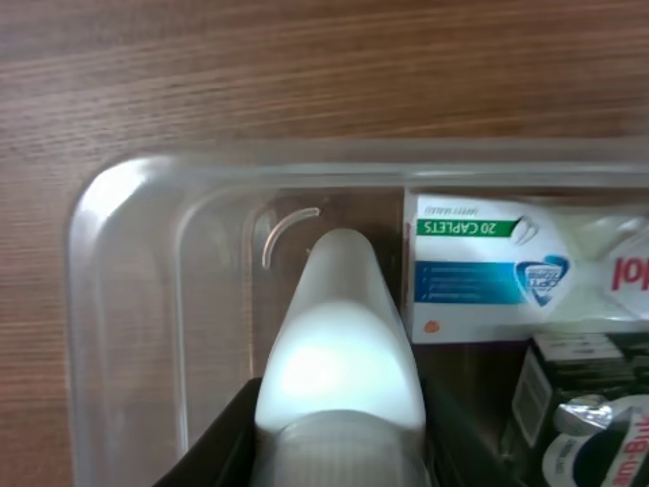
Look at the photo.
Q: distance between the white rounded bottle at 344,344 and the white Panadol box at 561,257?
9.9 cm.
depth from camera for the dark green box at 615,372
13.3 cm.
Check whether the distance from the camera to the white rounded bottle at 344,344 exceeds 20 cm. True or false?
False.
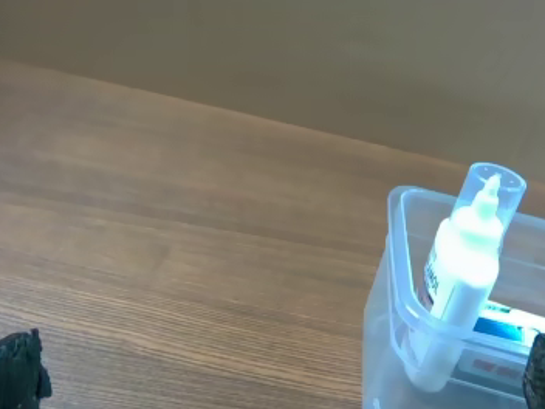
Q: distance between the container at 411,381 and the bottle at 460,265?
6.3 cm.
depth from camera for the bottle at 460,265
25.7 cm.
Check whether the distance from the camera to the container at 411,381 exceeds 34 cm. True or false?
False.
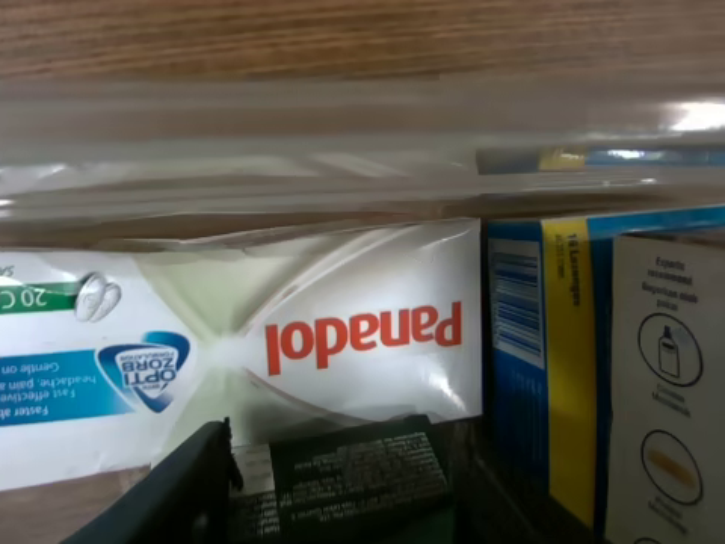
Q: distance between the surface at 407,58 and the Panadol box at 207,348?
9.8 cm.
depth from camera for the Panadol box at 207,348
10.3 cm.
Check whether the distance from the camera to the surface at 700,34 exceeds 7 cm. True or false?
True.
